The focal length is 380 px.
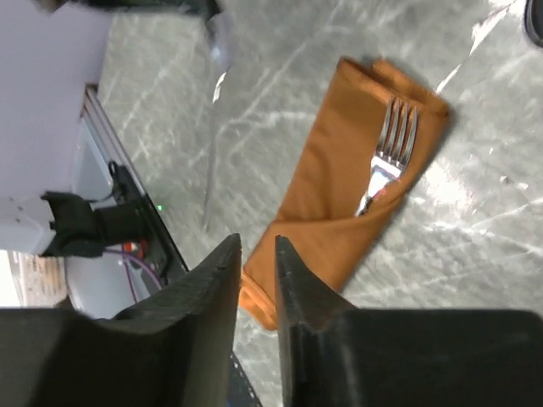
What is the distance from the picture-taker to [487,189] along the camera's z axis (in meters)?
0.24

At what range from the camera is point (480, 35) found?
228 mm

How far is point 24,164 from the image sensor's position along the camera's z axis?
76.2cm

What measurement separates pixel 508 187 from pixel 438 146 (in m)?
0.05

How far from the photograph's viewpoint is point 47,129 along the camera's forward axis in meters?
0.73

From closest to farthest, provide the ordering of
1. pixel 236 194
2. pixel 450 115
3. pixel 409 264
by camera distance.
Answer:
pixel 450 115 → pixel 409 264 → pixel 236 194

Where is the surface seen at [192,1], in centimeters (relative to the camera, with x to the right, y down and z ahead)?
(-4.2, -10.7, 19.9)

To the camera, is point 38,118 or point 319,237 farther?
point 38,118

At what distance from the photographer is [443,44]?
244 millimetres

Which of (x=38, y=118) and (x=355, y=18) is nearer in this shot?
(x=355, y=18)

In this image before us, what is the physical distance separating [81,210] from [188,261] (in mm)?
167

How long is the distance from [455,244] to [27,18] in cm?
65.5

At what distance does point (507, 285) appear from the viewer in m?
0.24

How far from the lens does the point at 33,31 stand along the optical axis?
22.87 inches

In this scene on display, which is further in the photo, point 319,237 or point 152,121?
point 152,121

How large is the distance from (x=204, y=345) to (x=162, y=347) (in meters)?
0.03

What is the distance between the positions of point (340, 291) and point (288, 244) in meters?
0.22

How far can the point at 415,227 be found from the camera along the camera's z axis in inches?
10.85

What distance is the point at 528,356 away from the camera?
32mm

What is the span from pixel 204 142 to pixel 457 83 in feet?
0.96

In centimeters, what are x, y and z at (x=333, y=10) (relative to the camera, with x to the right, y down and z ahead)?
(4.9, -15.3, 29.9)

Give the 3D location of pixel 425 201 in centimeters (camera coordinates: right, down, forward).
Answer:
(10.8, -0.1, 26.7)

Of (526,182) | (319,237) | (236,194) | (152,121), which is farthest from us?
(152,121)
